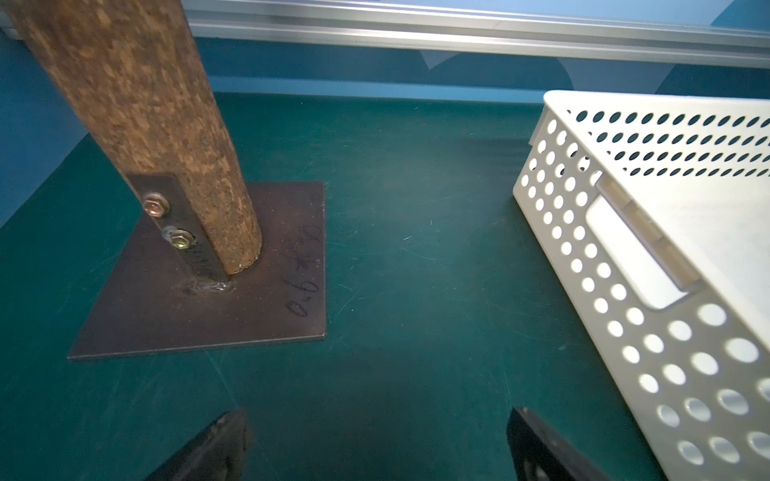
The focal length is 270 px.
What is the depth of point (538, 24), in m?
0.303
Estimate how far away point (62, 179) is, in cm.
22.3
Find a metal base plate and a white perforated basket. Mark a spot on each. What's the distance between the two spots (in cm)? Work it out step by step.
Metal base plate: pixel (150, 314), depth ≈ 16.1 cm
White perforated basket: pixel (675, 191), depth ≈ 26.4 cm
Offset across the image ≈ 43.6 cm
Depth offset = 26.4 - 16.1 = 10.3 cm
Total distance = √(offset across the image² + depth offset²) = √(43.6² + 10.3²) = 44.8 cm
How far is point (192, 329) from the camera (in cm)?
15.7
